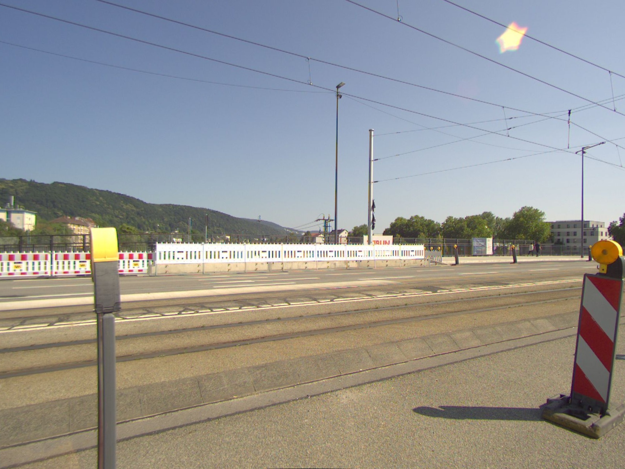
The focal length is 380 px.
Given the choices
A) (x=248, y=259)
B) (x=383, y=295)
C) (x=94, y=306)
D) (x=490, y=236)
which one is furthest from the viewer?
(x=490, y=236)

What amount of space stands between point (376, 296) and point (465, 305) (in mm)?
1858

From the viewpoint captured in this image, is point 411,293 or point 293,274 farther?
point 293,274

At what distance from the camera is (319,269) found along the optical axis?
67.3ft

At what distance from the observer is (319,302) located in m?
7.63

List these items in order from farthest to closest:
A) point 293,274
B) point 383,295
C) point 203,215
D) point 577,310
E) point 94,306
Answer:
point 203,215 → point 293,274 → point 383,295 → point 94,306 → point 577,310

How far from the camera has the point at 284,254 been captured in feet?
69.6

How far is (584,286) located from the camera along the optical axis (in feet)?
11.0

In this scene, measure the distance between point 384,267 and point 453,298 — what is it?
1358cm

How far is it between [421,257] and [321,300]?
65.2 ft

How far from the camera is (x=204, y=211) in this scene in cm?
2209

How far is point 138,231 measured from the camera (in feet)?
82.8

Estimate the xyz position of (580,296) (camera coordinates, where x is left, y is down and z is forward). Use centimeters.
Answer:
(-235, 52, 339)

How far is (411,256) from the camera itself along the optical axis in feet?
85.0

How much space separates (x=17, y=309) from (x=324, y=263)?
16.7 metres

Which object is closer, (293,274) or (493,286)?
(493,286)

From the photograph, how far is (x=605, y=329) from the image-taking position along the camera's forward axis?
635cm

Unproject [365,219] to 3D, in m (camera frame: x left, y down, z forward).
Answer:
(-3.98, -1.12, 28.95)

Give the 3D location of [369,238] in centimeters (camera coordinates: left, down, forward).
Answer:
(-429, 32, 2886)

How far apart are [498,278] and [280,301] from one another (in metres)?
8.51

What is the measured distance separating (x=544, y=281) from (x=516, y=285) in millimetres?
1714

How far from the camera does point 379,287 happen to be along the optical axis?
10.4 metres

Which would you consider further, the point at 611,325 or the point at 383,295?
the point at 383,295
